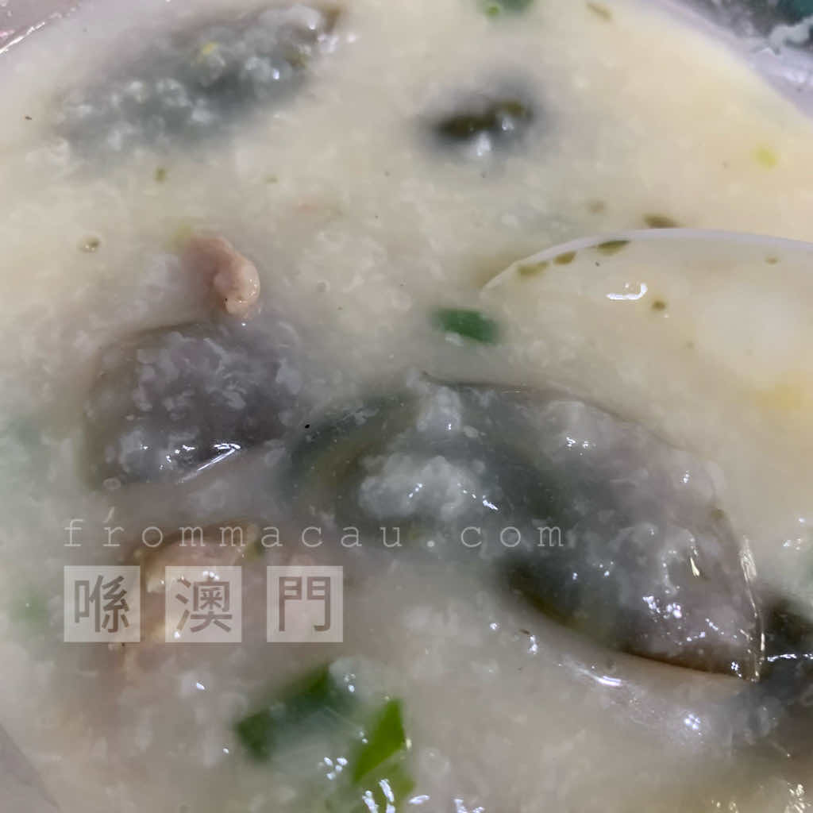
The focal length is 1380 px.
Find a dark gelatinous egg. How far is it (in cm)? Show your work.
Location: (547, 514)
Endpoints: (326, 422), (755, 608)
Span in pixels = sqrt((755 - 326)**2 + (608 - 422)**2) = 468 px
True span ~ 4.3 cm
Distance = focal length * true span / span in pixels = 1380 * 4.3 / 468 = 12.7 cm
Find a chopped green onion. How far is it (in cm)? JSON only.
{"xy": [381, 741], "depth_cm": 11.7}
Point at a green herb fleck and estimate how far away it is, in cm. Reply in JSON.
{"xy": [291, 713], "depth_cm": 11.8}
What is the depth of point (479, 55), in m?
0.165
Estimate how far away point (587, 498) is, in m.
0.125
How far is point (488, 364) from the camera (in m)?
0.138
